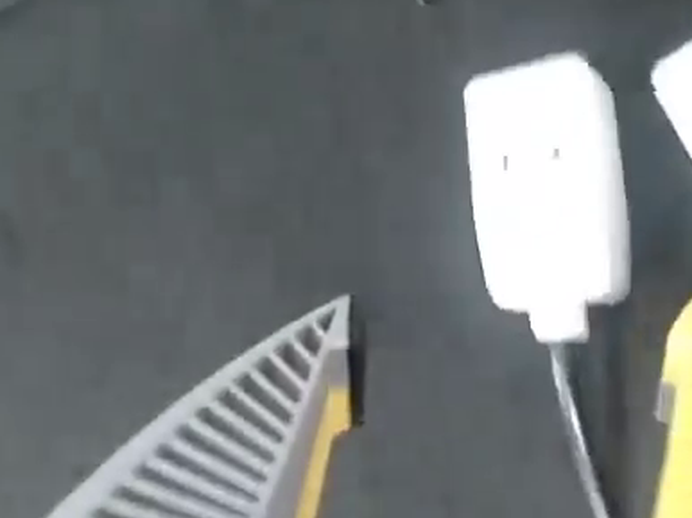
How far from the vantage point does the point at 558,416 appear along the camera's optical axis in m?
0.187

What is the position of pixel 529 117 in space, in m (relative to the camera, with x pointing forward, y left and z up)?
(0.155, -0.036, 0.028)

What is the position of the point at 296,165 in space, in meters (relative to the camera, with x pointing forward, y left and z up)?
(0.235, 0.014, 0.027)

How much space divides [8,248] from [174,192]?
3.17 inches

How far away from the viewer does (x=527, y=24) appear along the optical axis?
0.652 feet

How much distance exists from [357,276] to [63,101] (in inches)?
5.48

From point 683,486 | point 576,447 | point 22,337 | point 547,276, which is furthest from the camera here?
point 22,337

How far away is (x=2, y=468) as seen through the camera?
291 millimetres

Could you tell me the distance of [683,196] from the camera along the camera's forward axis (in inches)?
6.90

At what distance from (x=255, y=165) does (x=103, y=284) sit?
70 mm

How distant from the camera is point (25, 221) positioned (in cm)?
29.7

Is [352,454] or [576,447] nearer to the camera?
[576,447]

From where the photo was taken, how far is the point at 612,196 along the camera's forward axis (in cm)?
15.1

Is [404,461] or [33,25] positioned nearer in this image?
[404,461]

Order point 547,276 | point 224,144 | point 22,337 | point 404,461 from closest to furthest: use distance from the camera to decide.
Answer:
point 547,276 → point 404,461 → point 224,144 → point 22,337

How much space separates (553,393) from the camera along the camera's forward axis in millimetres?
188

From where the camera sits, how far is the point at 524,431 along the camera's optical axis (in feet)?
0.627

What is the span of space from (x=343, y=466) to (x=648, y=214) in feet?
0.330

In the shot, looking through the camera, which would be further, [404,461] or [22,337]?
[22,337]

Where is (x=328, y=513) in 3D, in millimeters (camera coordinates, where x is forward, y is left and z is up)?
(218, 4, -66)

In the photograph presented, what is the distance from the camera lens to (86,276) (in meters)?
0.277

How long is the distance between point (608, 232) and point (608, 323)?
40 millimetres

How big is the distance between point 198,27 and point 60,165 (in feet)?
0.238
